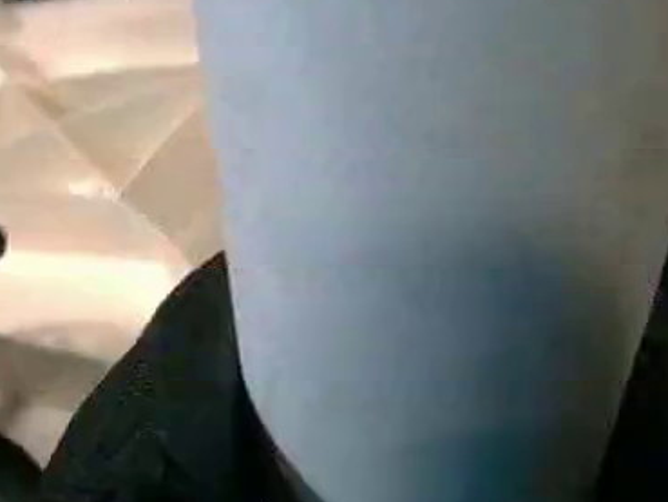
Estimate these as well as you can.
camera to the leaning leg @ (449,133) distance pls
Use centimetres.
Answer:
About 4.8 centimetres.
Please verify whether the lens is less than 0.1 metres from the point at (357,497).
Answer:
yes
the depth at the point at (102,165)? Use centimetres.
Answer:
Roughly 39.5 centimetres from the viewpoint.
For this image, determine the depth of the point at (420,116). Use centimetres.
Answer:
I'd say 4.8 centimetres.
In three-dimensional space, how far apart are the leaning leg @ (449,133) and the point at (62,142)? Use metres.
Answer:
Looks like 0.389 metres.
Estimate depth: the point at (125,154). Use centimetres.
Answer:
That's 40.1 centimetres.
